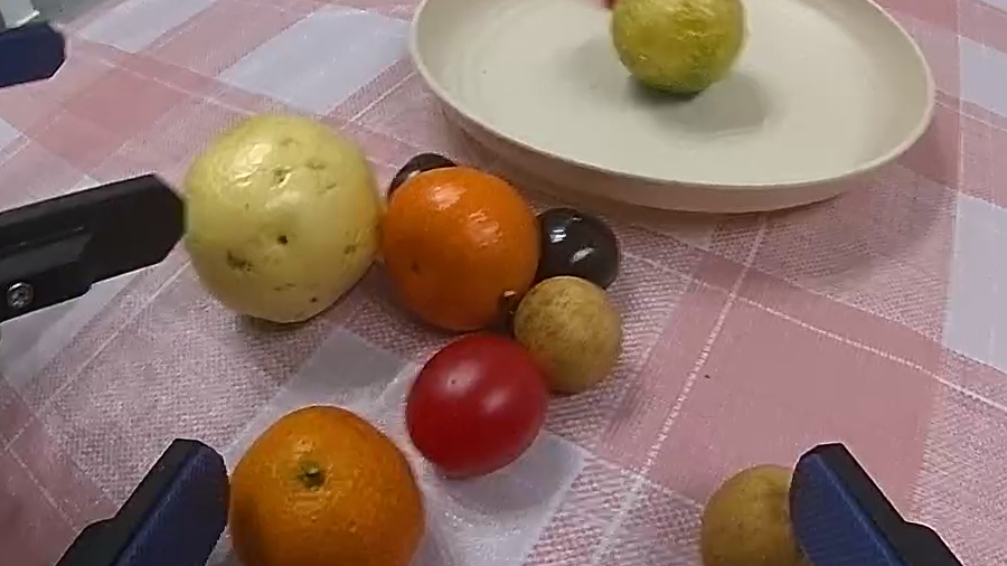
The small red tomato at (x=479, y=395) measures 30 mm across.
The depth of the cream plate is 243 mm.
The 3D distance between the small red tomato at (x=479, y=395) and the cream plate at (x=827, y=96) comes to 193 mm.
